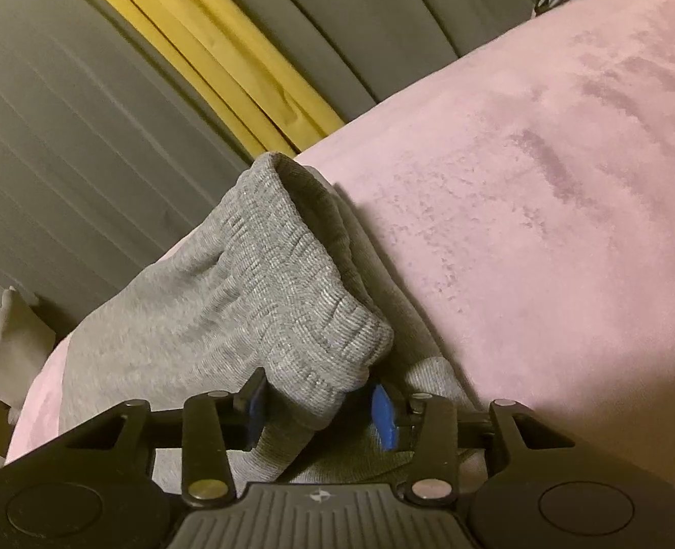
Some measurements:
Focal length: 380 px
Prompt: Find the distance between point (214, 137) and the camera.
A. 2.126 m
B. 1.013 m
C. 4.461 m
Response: B

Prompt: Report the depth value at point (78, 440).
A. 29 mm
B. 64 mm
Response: B

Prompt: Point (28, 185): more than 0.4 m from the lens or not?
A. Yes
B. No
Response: A

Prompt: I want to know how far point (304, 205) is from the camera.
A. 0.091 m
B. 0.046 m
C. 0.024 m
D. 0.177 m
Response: D

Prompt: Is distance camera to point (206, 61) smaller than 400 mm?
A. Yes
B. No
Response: B

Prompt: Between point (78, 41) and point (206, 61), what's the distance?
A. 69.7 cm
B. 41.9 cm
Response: B

